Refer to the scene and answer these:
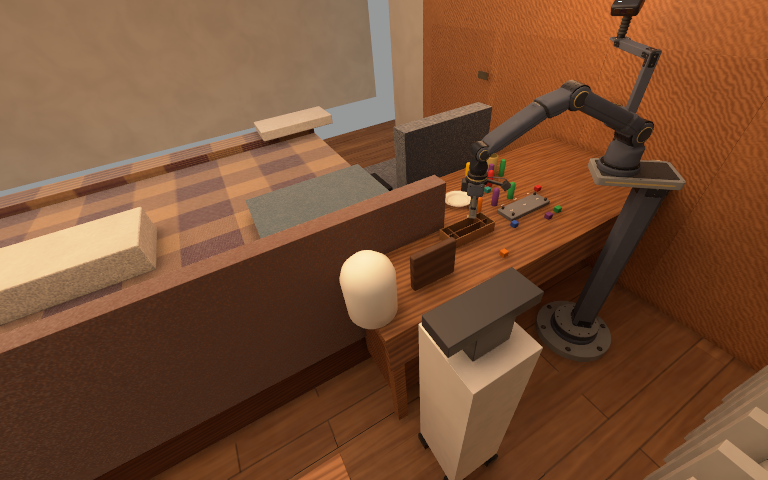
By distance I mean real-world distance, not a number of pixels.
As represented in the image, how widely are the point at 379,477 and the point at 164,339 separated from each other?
3.300 ft

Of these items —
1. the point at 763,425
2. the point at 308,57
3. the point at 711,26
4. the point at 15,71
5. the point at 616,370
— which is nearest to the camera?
the point at 763,425

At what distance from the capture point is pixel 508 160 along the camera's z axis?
1.83m

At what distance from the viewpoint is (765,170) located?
1.25 meters

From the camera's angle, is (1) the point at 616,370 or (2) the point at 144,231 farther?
(1) the point at 616,370

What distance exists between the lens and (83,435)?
1057 millimetres

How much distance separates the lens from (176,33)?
12.304 ft

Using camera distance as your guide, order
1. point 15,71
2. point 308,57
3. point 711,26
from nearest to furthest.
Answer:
point 711,26
point 15,71
point 308,57

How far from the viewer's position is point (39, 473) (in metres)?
1.05

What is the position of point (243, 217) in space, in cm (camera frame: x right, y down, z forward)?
(-75.3, -12.1, 170.6)

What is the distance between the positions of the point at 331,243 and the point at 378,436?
944mm

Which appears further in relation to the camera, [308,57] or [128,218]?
[308,57]

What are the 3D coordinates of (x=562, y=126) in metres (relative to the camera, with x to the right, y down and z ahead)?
(1.076, -0.684, 1.921)

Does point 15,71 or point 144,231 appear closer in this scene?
point 144,231

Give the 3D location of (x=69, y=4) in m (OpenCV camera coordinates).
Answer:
(-3.203, -2.398, 3.244)

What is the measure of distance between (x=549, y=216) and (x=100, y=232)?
1994mm

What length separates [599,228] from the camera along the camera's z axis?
1358mm

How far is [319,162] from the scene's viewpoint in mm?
2140

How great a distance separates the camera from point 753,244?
1.37 meters

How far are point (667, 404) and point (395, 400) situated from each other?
1.24 metres

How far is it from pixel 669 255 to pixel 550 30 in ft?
4.52

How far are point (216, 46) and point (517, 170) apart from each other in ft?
13.65

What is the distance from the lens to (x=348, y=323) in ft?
4.71
